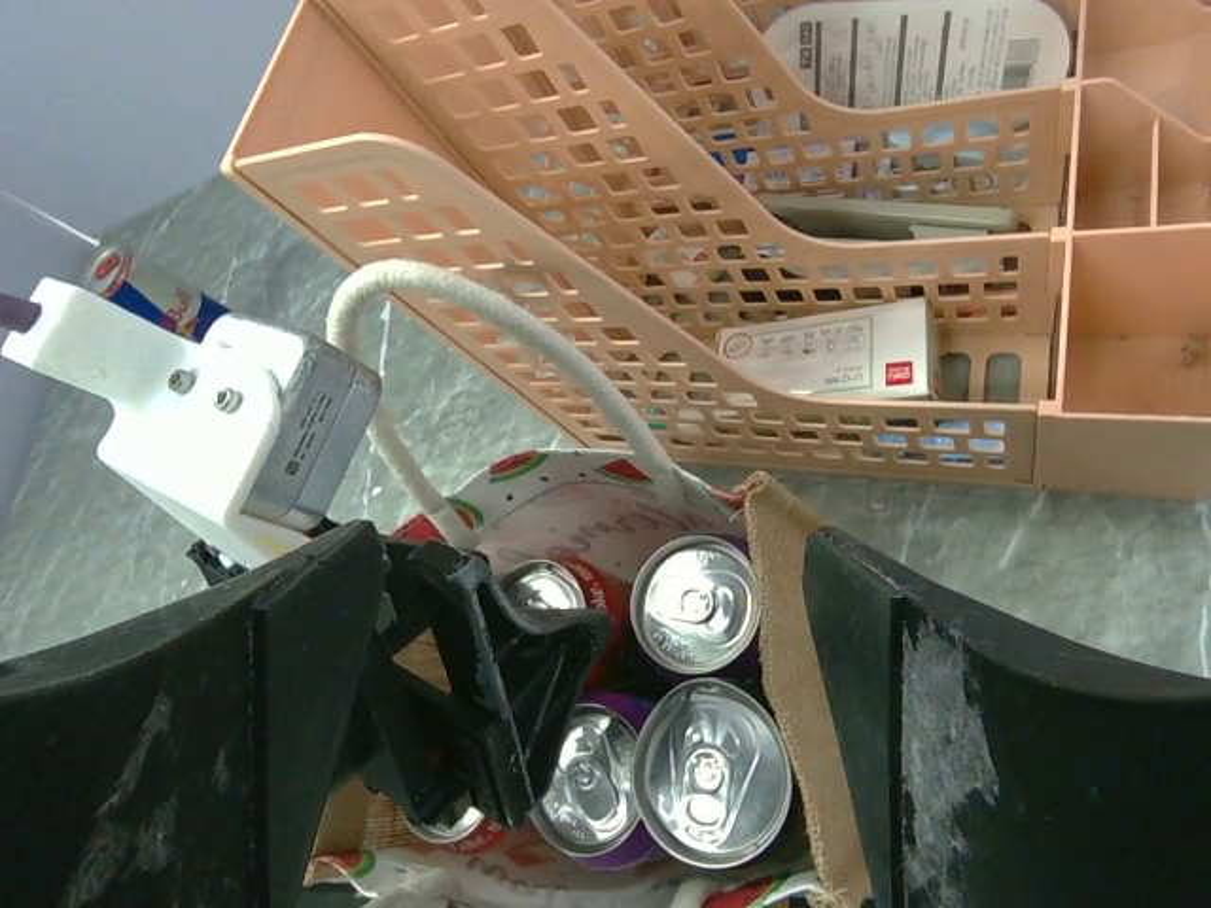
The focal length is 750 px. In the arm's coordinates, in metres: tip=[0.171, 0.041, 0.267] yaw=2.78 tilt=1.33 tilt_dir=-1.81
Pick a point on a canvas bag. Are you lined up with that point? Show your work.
Canvas bag: pixel (608, 509)
Going straight down, the gripper lands at: (764, 624)
Offset right in the picture: about -0.085 m
Offset up in the picture: about 0.069 m
Picture right, in the arm's axes = (cos(yaw), sin(yaw)) = (cos(2.78), sin(2.78)) = (-0.935, 0.354)
Picture up, in the arm's axes = (-sin(yaw), cos(yaw)) = (-0.354, -0.935)
Move = offset right * picture right + offset up * picture up = -0.085 * (-0.935, 0.354) + 0.069 * (-0.354, -0.935) = (0.055, -0.095) m
Target = tip + move = (0.171, 0.041) + (0.055, -0.095) = (0.226, -0.054) m
Distance to move = sqrt(0.055^2 + (-0.095)^2) = 0.110 m
Lined up (within 0.02 m)? 0.110 >= 0.02, so no
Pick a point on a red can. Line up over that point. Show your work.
Red can: pixel (564, 585)
Going straight down, the gripper lands at: (764, 624)
Offset right in the picture: about -0.094 m
Offset up in the picture: about 0.030 m
Picture right, in the arm's axes = (cos(yaw), sin(yaw)) = (cos(2.78), sin(2.78)) = (-0.935, 0.354)
Picture up, in the arm's axes = (-sin(yaw), cos(yaw)) = (-0.354, -0.935)
Move = offset right * picture right + offset up * picture up = -0.094 * (-0.935, 0.354) + 0.030 * (-0.354, -0.935) = (0.077, -0.061) m
Target = tip + move = (0.171, 0.041) + (0.077, -0.061) = (0.248, -0.020) m
Distance to move = sqrt(0.077^2 + (-0.061)^2) = 0.098 m
Lined up before the move (within 0.02 m)? 0.098 >= 0.02, so no
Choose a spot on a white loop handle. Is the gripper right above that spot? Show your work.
White loop handle: pixel (392, 275)
Going straight down, the gripper lands at: (764, 624)
Offset right in the picture: about -0.080 m
Offset up in the picture: about 0.097 m
Picture right, in the arm's axes = (cos(yaw), sin(yaw)) = (cos(2.78), sin(2.78)) = (-0.935, 0.354)
Picture up, in the arm's axes = (-sin(yaw), cos(yaw)) = (-0.354, -0.935)
Move = offset right * picture right + offset up * picture up = -0.080 * (-0.935, 0.354) + 0.097 * (-0.354, -0.935) = (0.040, -0.119) m
Target = tip + move = (0.171, 0.041) + (0.040, -0.119) = (0.211, -0.078) m
Distance to move = sqrt(0.040^2 + (-0.119)^2) = 0.126 m
Lined up (within 0.02 m)? 0.126 >= 0.02, so no
